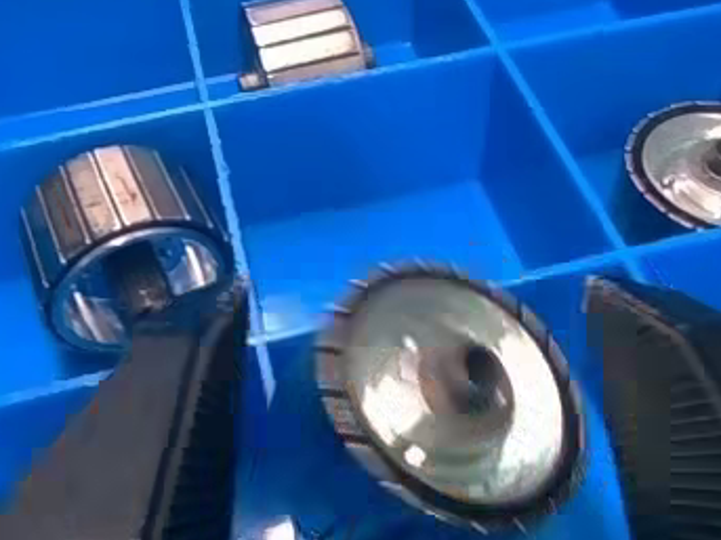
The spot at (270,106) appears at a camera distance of 14.3 cm.
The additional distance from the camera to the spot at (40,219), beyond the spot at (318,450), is 3.5 cm.
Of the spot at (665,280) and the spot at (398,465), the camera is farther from the spot at (665,280).
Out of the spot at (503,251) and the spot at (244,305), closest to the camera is the spot at (244,305).
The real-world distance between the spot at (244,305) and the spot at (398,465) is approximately 2.4 cm.
